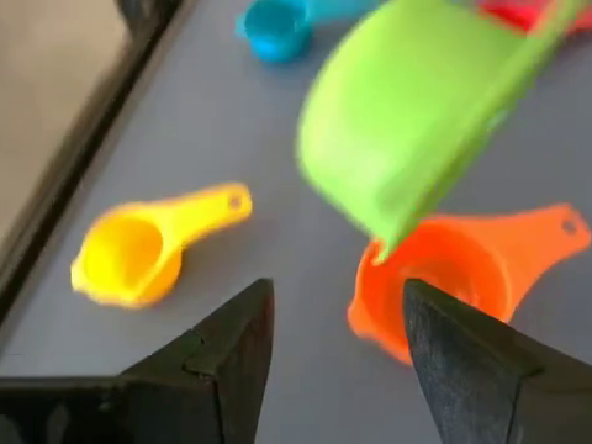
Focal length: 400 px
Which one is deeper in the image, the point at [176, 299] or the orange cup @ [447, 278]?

point at [176, 299]

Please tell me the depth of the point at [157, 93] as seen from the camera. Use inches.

16.4

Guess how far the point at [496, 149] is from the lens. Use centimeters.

30.1

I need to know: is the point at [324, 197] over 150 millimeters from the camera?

yep

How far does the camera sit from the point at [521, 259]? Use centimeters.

21.5

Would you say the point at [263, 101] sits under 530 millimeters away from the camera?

yep

